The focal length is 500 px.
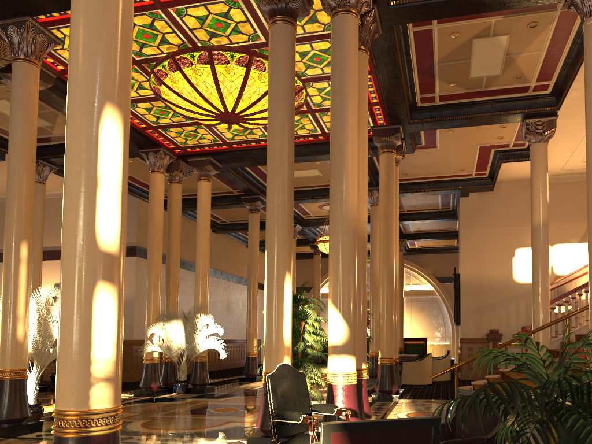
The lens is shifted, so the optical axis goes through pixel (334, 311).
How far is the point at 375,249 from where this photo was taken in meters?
15.1

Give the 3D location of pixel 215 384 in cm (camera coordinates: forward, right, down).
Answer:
(1477, -349, 215)

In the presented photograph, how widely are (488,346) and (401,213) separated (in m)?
6.52

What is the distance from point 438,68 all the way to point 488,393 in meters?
8.38

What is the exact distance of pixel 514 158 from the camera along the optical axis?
13.1 metres

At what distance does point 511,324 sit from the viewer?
1580cm

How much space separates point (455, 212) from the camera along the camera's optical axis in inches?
754

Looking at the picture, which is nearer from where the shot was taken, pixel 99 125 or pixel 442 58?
pixel 99 125

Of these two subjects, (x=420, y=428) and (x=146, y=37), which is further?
(x=146, y=37)

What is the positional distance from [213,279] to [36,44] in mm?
14464

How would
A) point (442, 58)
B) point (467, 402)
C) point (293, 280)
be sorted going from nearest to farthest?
point (467, 402) → point (442, 58) → point (293, 280)

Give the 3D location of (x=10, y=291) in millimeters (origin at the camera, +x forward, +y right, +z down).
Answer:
(7043, -4565, -287)

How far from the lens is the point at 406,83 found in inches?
370

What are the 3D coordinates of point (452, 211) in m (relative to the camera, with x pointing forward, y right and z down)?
(19.11, 4.41, -3.81)

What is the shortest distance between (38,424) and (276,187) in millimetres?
4829

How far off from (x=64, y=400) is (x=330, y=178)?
424 cm

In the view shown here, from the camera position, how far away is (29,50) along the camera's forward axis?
727cm

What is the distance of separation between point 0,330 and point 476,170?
12.4m

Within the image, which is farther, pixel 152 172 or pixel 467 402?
pixel 152 172

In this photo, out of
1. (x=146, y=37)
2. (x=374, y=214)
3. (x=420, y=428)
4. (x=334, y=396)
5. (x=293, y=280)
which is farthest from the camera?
(x=293, y=280)

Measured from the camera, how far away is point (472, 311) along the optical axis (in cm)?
1608

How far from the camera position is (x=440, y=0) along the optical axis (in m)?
6.82

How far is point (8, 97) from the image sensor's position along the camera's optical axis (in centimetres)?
1013
